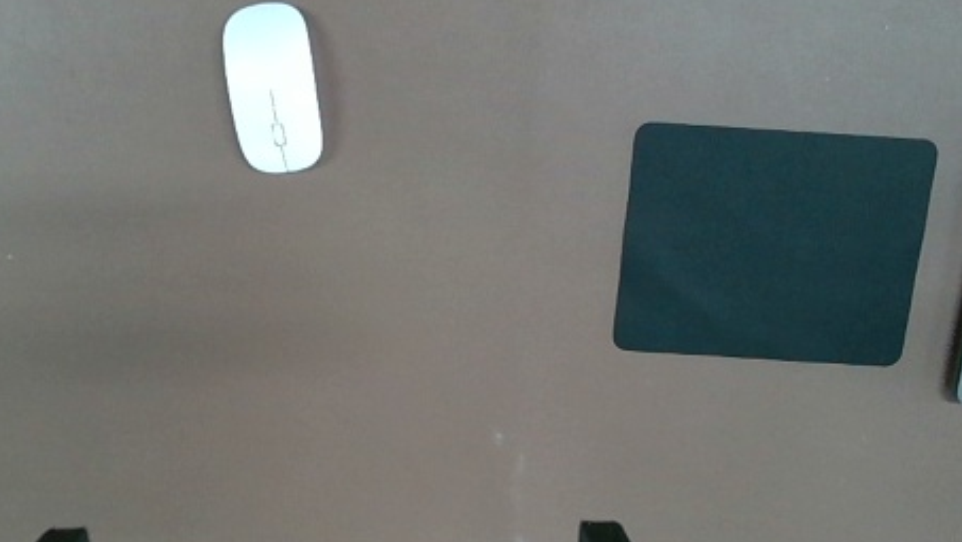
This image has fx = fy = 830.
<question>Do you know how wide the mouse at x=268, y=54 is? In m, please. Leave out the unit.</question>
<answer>0.058</answer>
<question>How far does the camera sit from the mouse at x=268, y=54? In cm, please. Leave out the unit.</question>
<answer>55.3</answer>
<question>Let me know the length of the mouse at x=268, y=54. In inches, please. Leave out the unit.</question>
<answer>4.5</answer>
